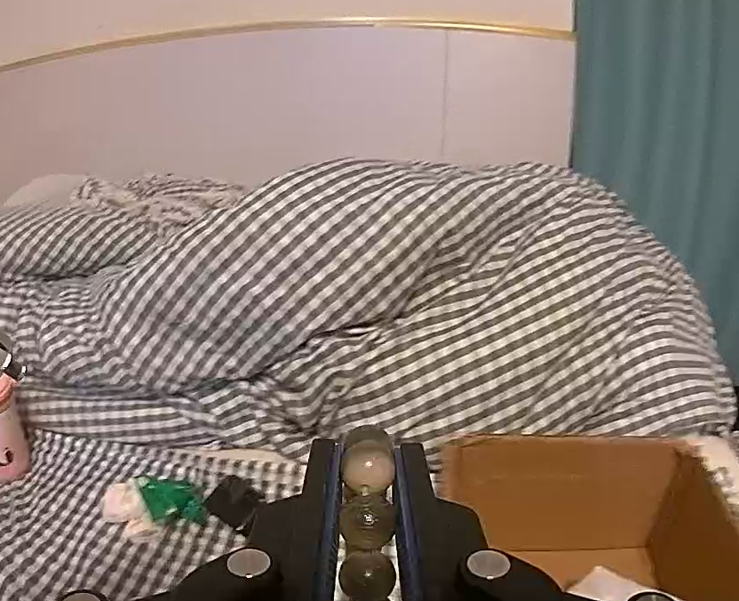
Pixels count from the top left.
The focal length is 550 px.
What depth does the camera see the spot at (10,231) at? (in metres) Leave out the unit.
0.69

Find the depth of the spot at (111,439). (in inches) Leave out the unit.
26

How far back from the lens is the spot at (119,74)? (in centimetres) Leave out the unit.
135

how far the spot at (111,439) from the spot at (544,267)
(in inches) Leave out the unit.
23

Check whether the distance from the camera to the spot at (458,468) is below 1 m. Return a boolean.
True

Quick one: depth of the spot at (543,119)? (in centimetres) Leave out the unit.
130

